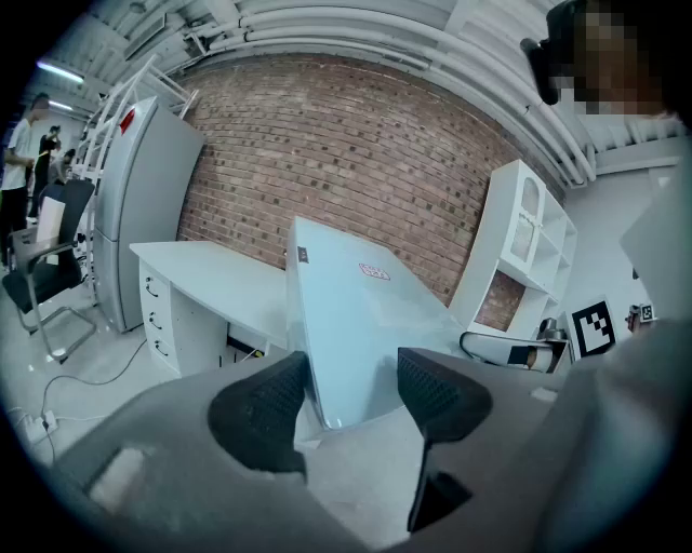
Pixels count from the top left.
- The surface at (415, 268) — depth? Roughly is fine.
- Maybe 1.01 m.
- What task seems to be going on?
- Possibly handling a pale blue, flat-sided object.
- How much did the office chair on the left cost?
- Can't tell from the photo.
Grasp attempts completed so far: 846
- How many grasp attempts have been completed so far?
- 846 grasp attempts
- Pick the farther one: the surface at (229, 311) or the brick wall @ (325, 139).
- Looks like the brick wall @ (325, 139).
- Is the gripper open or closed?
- The gripper looks open, with a gap between its two dark fingers.
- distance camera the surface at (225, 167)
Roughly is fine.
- Approximately 0.88 m.
